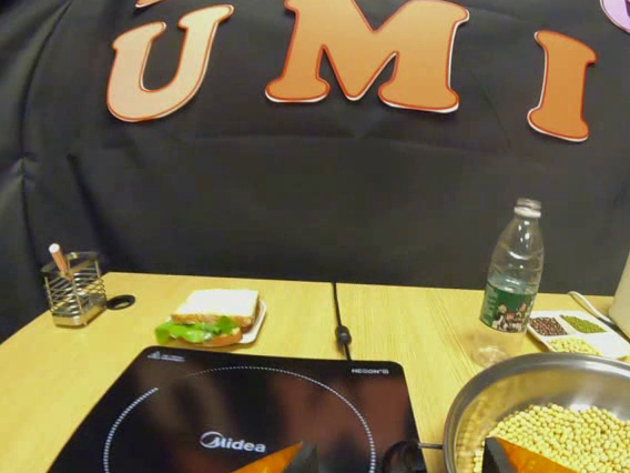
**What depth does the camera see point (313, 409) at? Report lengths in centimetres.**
25 centimetres

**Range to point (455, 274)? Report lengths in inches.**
28 inches

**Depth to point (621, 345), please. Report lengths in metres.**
0.35 metres

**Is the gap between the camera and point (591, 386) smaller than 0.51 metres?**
yes

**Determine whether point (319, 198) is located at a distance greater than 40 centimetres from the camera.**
yes

